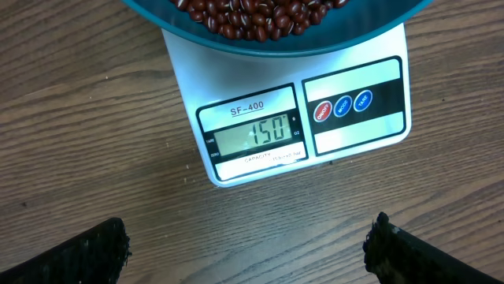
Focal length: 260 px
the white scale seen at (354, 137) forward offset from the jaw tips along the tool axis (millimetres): 97
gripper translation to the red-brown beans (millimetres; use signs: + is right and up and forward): (0, 75, 74)
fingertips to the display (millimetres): 93
